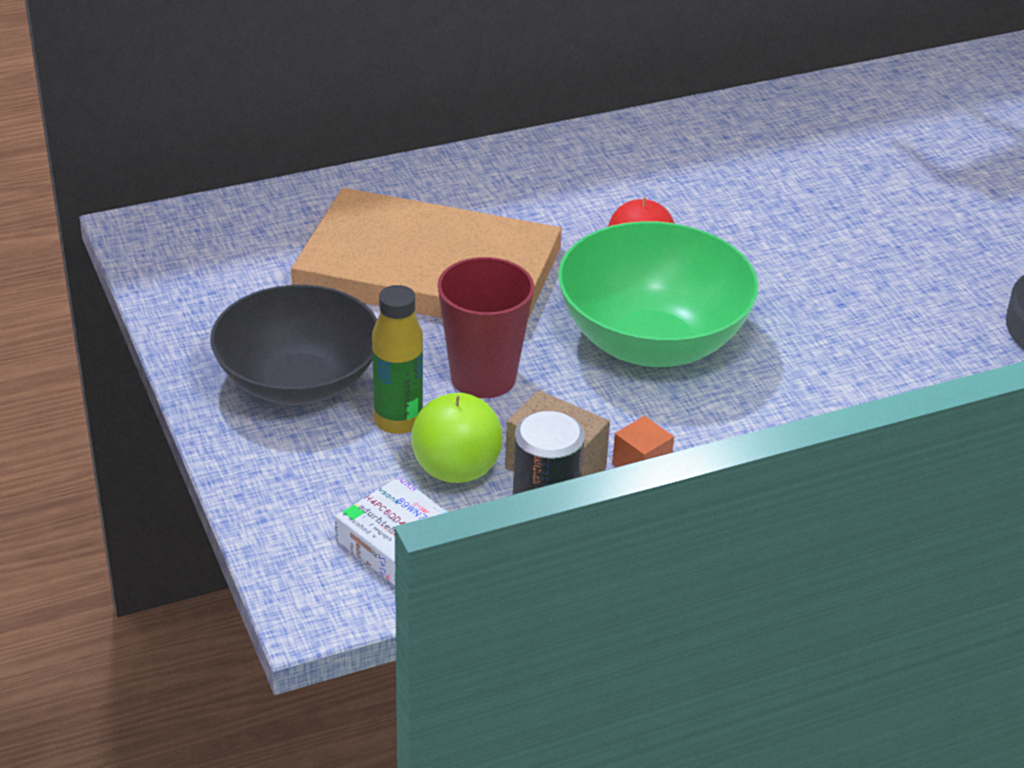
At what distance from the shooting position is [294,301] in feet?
5.696

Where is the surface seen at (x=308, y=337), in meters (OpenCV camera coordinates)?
(-0.185, -0.042, 1.737)

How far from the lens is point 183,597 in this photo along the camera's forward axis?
2.367 meters

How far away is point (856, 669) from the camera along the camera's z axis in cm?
115.2

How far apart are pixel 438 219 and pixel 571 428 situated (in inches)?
18.17

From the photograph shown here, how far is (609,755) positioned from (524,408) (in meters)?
0.534

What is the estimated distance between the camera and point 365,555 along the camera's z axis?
5.000 ft

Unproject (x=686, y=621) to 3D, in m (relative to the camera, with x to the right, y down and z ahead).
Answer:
(0.096, 0.131, 1.057)

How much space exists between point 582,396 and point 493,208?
304mm

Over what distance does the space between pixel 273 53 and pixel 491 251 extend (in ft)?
1.092

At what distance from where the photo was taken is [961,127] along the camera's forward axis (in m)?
2.071

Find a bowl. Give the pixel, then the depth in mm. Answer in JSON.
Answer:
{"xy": [657, 291], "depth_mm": 1803}

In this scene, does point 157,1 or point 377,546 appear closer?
point 377,546

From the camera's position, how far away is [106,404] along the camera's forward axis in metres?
2.139

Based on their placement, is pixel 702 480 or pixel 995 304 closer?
pixel 702 480

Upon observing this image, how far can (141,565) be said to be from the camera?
230.7cm

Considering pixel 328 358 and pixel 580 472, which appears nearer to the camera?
pixel 580 472

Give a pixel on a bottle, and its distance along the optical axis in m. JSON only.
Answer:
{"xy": [397, 361], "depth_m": 1.602}

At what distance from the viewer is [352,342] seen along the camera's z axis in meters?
1.719
